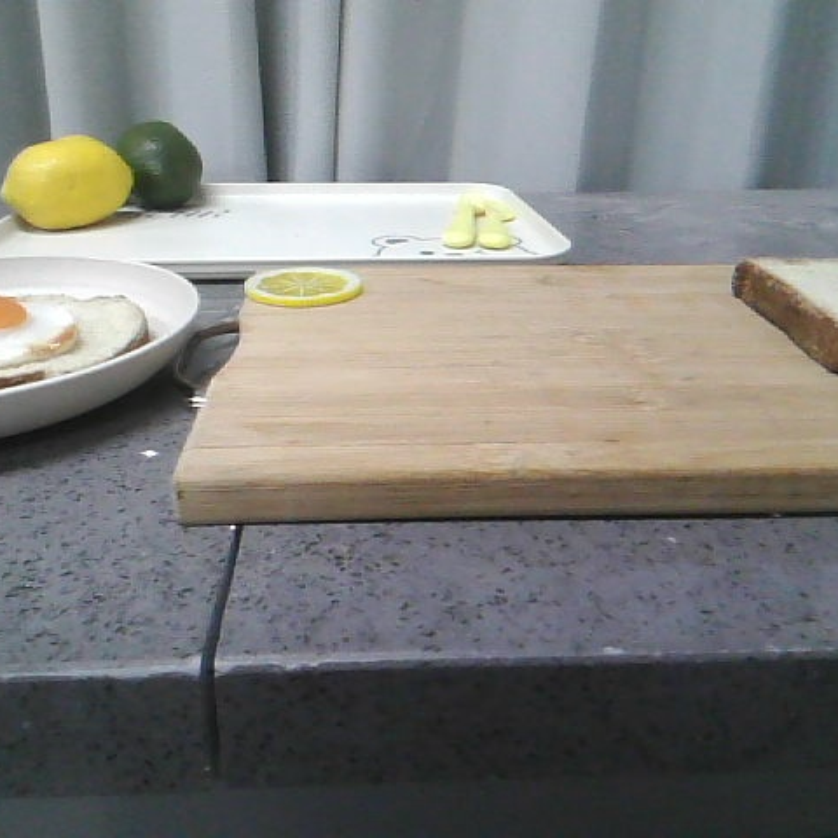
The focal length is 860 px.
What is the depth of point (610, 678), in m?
0.211
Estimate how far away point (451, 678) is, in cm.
20.9
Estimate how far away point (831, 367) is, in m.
0.324
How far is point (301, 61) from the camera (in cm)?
74.6
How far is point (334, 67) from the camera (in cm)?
75.3
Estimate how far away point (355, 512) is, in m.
0.259
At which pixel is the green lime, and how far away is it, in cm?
(164, 159), 65.6 cm
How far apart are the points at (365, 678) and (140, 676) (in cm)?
5.3
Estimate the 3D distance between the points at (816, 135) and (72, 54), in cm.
70.7
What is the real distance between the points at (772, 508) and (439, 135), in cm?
65.1
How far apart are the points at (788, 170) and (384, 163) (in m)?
0.428
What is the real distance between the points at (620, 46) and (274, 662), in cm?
76.3
